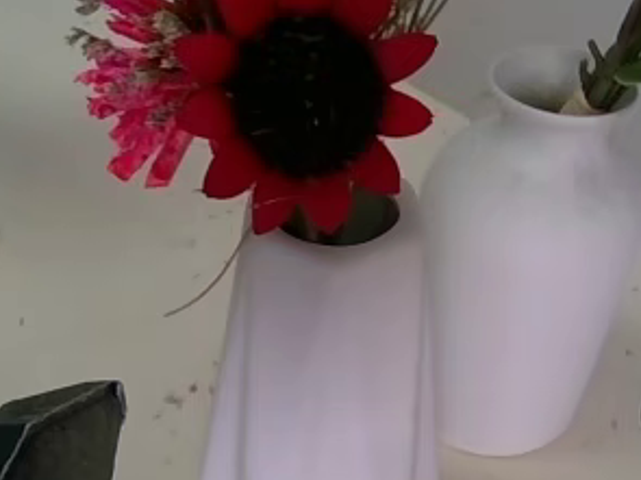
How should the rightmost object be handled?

Grip it gently around the body and keep it upright, as it may be breakable.

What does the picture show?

Two white vases stand side by side, one holding a red flower with a dark center and some pink blooms, the other holding a green stem.

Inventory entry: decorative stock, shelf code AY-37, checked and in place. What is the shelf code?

AY-37

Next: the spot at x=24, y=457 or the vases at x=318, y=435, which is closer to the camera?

the spot at x=24, y=457

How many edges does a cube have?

Twelve edges

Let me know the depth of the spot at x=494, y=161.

270 mm

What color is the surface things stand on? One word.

Beige

